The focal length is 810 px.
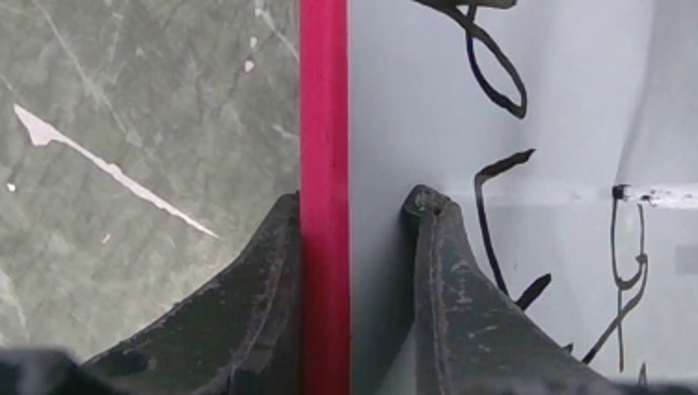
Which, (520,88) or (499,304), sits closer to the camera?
(499,304)

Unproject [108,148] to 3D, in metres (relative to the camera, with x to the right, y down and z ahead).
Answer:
(-0.101, -0.021, 0.348)

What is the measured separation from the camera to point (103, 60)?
34.6 cm

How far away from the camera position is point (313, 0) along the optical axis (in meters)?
0.12

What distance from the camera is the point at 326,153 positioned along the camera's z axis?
0.394 ft

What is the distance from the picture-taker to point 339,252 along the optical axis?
12.1cm

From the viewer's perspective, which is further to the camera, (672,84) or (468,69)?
(672,84)

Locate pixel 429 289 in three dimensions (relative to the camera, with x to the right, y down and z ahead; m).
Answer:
(0.010, 0.011, 0.100)

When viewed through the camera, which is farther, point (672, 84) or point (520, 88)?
point (672, 84)

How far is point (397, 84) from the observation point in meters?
0.14

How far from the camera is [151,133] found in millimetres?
349

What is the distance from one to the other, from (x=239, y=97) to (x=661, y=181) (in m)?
0.18

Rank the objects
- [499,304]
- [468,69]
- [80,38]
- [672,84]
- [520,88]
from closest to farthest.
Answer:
[499,304] → [468,69] → [520,88] → [672,84] → [80,38]

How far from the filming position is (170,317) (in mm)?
95

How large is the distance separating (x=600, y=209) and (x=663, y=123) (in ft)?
0.25

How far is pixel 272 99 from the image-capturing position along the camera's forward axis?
351 millimetres

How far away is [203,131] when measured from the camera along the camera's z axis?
1.149 feet

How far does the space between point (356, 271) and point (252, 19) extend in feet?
0.81

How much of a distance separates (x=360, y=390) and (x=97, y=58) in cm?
26.3

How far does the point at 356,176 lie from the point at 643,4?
0.18 meters

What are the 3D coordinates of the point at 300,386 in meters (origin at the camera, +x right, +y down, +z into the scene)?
(-0.007, 0.028, 0.123)

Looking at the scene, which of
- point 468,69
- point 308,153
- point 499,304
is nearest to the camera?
point 499,304

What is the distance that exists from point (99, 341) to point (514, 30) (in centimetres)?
24.7
